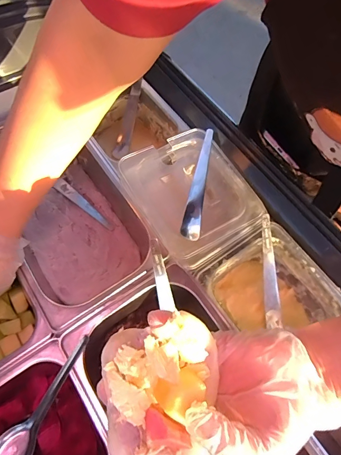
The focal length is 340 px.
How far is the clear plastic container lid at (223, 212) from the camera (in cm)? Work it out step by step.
Endpoints: (129, 154), (210, 261)
True size ~ 19.6 cm
Size in the image = sqrt((210 - 129)**2 + (261 - 154)**2) = 134 px
Distance = focal length * true size / size in the image = 340 * 19.6 / 134 = 49.7 cm
